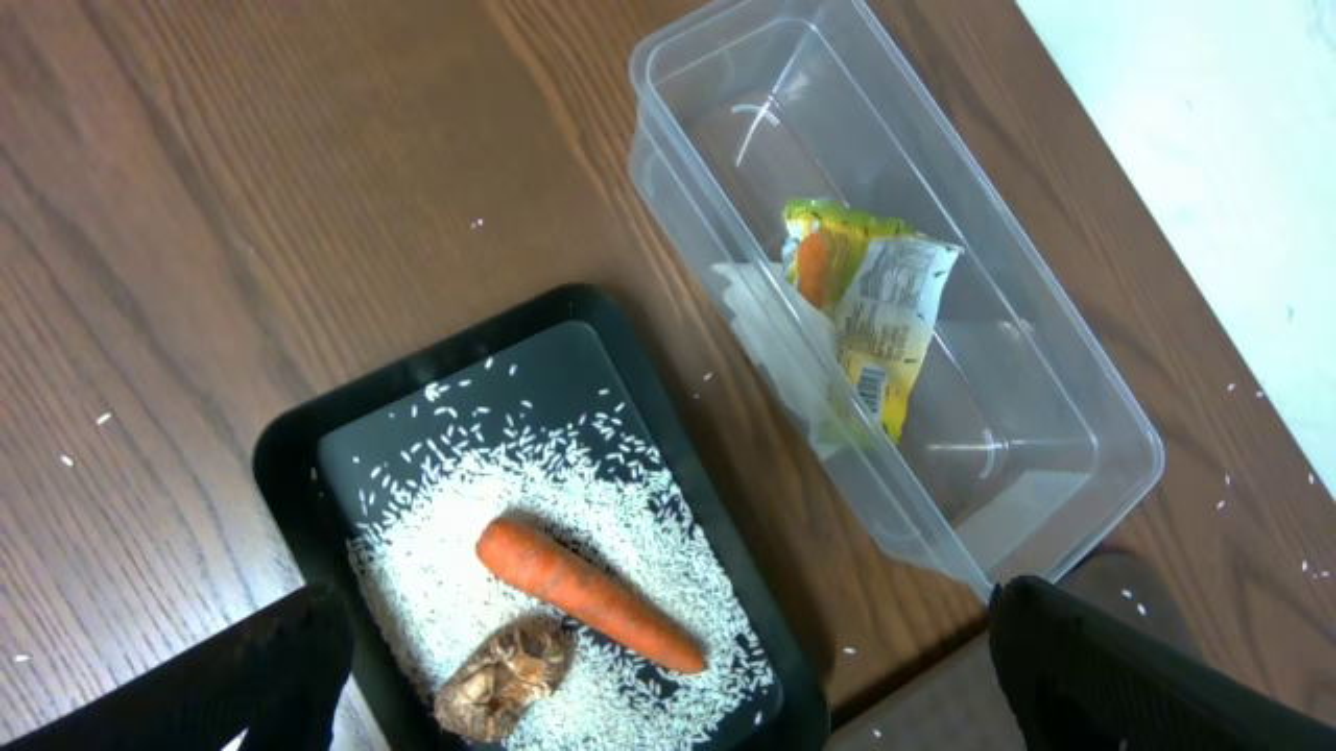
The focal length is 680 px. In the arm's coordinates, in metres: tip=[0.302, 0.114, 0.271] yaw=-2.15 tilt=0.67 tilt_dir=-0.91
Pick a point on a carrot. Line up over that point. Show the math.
Carrot: at (522, 553)
Going straight down, the gripper lands at: (541, 524)
Gap right in the image ≈ -0.011 m
Gap up in the image ≈ -0.013 m
Image right, in the arm's axes = (cos(yaw), sin(yaw)) = (cos(-2.15), sin(-2.15)) = (-0.547, -0.837)
Image up, in the arm's axes = (-sin(yaw), cos(yaw)) = (0.837, -0.547)
Move = gap right · image right + gap up · image up = -0.011 · (-0.547, -0.837) + (-0.013) · (0.837, -0.547) = (-0.005, 0.016) m
Target = tip + move = (0.302, 0.114) + (-0.005, 0.016) = (0.297, 0.130) m
Distance to move = √((-0.005)² + 0.016²) = 0.017 m
Lined up to begin with (within 0.02 m)? 0.017 < 0.02, so yes
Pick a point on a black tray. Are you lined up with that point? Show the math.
Black tray: at (314, 518)
Going straight down, the gripper lands at: (541, 524)
Gap right in the image ≈ -0.112 m
Gap up in the image ≈ 0.003 m
Image right, in the arm's axes = (cos(yaw), sin(yaw)) = (cos(-2.15), sin(-2.15)) = (-0.547, -0.837)
Image up, in the arm's axes = (-sin(yaw), cos(yaw)) = (0.837, -0.547)
Move = gap right · image right + gap up · image up = -0.112 · (-0.547, -0.837) + 0.003 · (0.837, -0.547) = (0.064, 0.092) m
Target = tip + move = (0.302, 0.114) + (0.064, 0.092) = (0.366, 0.206) m
Distance to move = √(0.064² + 0.092²) = 0.112 m
Lined up (within 0.02 m)? 0.112 ≥ 0.02, so no
